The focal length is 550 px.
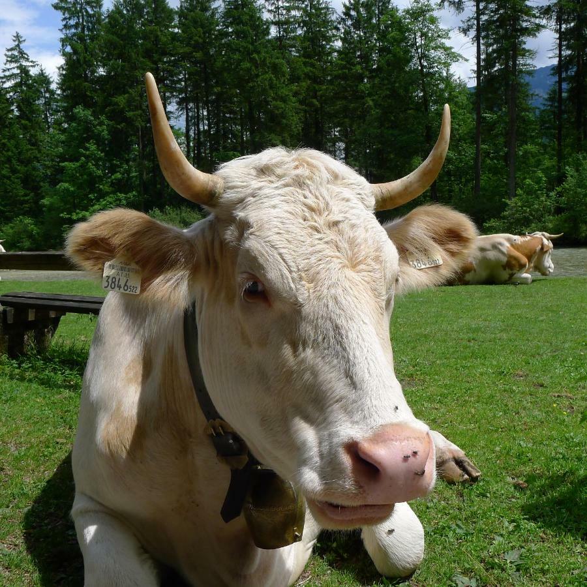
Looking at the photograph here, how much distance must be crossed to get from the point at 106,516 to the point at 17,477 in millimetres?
1875

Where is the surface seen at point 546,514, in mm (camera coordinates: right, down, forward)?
(1553, 1354, 3383)

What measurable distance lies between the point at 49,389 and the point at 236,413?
15.5 feet

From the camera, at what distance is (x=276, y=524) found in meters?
2.40

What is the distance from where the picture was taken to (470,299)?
45.2 feet

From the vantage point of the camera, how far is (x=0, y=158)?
4841 cm

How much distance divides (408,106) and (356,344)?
38.6m

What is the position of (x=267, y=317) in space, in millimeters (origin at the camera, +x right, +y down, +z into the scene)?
(-92, 85, 1979)

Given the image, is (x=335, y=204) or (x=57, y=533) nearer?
(x=335, y=204)

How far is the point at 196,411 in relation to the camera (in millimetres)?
2494

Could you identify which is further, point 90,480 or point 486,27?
point 486,27

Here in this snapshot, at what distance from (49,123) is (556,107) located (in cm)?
4773

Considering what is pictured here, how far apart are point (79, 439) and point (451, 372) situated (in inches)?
199

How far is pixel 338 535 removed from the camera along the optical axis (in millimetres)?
3191

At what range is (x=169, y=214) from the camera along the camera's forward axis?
2967 cm

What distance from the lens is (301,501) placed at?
2531 mm

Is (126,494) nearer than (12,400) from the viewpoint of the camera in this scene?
Yes

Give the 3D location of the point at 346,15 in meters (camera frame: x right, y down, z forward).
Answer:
(4.20, -21.99, 43.62)

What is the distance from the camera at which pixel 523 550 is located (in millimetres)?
3006

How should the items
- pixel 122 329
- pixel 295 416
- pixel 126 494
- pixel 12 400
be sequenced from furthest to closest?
pixel 12 400
pixel 122 329
pixel 126 494
pixel 295 416

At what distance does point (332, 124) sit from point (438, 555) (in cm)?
4265

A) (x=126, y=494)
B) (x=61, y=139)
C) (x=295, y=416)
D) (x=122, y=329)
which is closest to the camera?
(x=295, y=416)

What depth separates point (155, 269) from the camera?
241 centimetres
